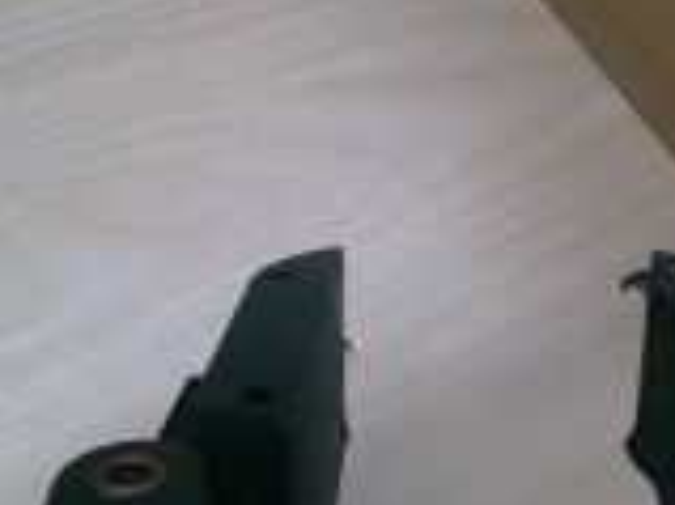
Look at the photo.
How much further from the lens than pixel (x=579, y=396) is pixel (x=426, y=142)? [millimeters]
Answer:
30
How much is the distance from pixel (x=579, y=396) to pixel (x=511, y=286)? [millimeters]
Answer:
24
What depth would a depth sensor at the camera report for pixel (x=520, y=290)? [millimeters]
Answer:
167
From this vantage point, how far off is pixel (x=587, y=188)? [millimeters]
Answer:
179
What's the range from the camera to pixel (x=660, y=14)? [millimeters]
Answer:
171
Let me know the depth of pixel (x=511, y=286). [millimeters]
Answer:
167
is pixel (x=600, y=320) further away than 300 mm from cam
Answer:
nope
